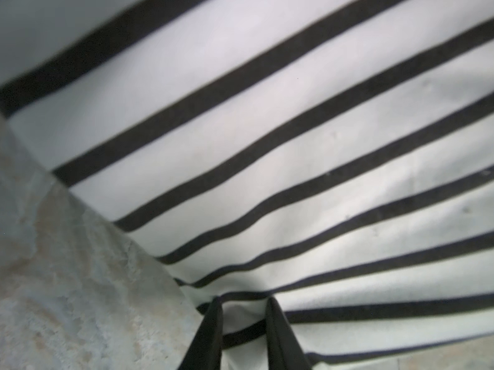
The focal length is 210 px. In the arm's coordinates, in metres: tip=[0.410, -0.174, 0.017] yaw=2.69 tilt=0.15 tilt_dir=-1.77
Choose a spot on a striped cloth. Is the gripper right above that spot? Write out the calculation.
Striped cloth: pixel (307, 145)
Going straight down, the gripper lands at: (238, 309)
Gap right in the picture ~ 0.022 m
Gap up in the picture ~ 0.069 m
Picture right, in the arm's axes = (cos(yaw), sin(yaw)) = (cos(2.69), sin(2.69)) = (-0.900, 0.436)
Picture up, in the arm's axes = (-sin(yaw), cos(yaw)) = (-0.436, -0.900)
Move = gap right * picture right + gap up * picture up = 0.022 * (-0.900, 0.436) + 0.069 * (-0.436, -0.900) = (-0.050, -0.053) m
New position = tip + move = (0.410, -0.174) + (-0.050, -0.053) = (0.360, -0.227) m
Length of the move = sqrt((-0.050)**2 + (-0.053)**2) = 0.073 m
Lined up (within 0.02 m)? 0.073 >= 0.02, so no
